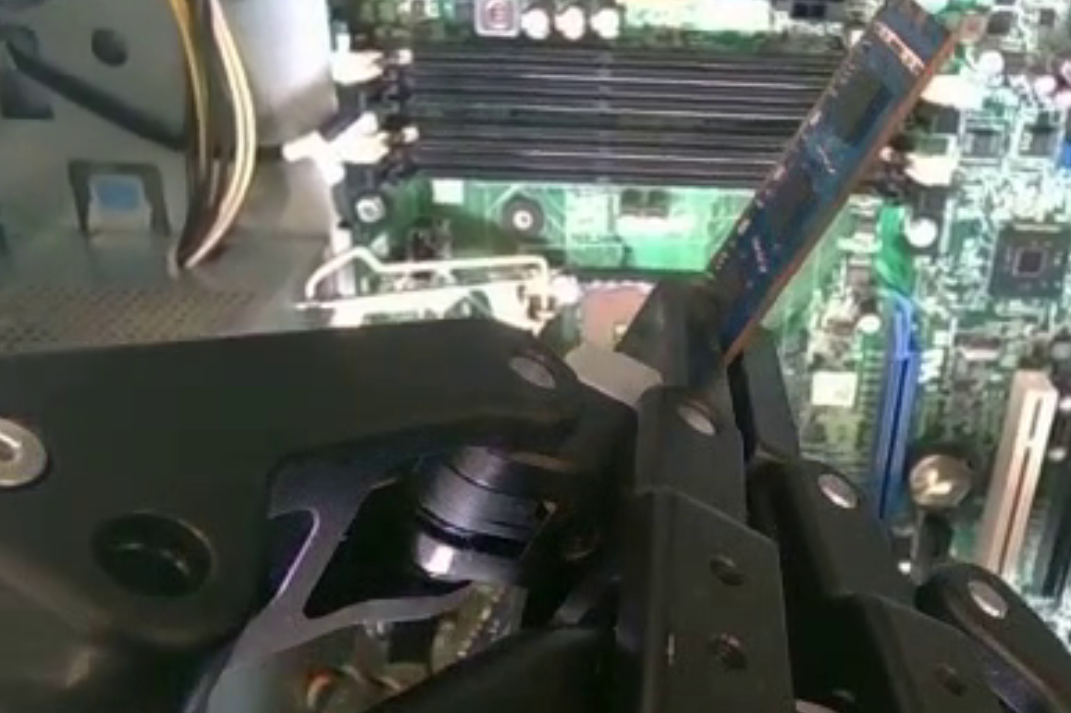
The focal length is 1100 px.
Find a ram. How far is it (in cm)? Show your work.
Position in the image: (833, 167)
Edges: (719, 316), (925, 10)
Size in the image = √((925 - 719)² + (316 - 10)²) = 369 px
Physical size ≈ 4.9 cm
Distance = focal length × physical size / size in the image = 1100 × 4.9 / 369 = 14.6 cm
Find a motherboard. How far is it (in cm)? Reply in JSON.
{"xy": [1003, 245], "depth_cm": 31.4}
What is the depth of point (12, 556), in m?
0.064
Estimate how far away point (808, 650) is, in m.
0.103
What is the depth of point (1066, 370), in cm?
33.3
